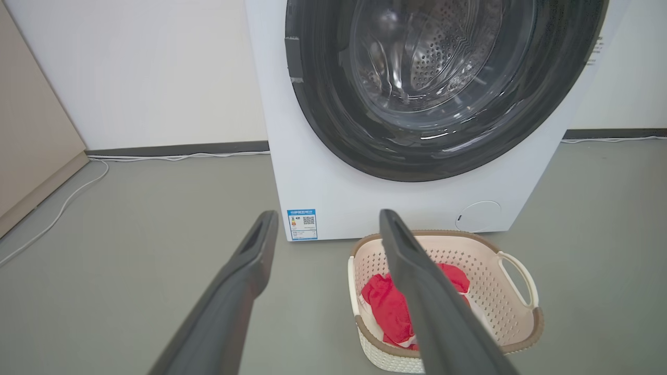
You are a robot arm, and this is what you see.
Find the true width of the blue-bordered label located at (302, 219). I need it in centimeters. 7.1 cm, roughly.
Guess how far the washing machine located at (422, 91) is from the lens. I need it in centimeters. It's roughly 49.6 cm from the lens.
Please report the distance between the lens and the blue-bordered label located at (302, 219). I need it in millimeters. Close to 674 mm.
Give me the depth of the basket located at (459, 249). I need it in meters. It's roughly 0.553 m from the lens.
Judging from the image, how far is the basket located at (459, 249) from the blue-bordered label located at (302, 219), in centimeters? That's roughly 38.0 cm.
